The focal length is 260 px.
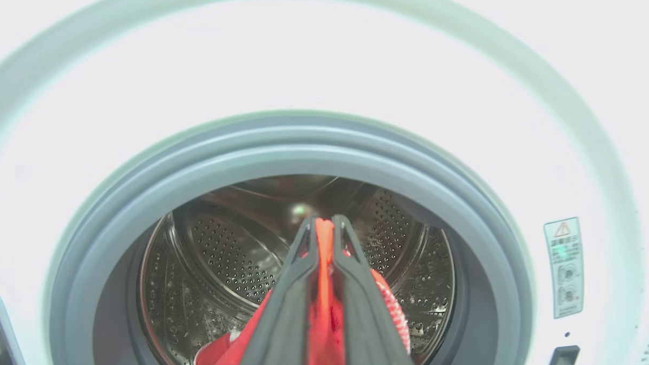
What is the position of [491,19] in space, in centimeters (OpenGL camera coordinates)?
(8.0, 7.9, -12.6)

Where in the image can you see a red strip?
[323,245]

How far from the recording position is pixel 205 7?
12.8 cm

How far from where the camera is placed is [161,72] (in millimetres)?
134

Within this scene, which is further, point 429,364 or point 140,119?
point 429,364

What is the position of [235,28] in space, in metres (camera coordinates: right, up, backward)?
(-0.043, 0.076, -0.131)

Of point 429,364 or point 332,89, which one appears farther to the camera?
point 429,364

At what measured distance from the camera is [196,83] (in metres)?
0.136

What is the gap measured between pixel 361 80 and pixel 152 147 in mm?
117

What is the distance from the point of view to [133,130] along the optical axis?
0.138 metres

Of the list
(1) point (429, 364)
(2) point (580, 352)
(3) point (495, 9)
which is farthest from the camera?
(1) point (429, 364)

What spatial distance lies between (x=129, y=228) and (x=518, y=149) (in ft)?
0.758

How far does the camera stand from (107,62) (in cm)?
13.1

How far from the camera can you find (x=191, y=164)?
0.144m

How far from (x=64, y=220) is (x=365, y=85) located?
0.187 meters

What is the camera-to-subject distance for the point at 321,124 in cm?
14.2

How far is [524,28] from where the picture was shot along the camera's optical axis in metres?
0.125

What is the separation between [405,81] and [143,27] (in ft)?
0.439
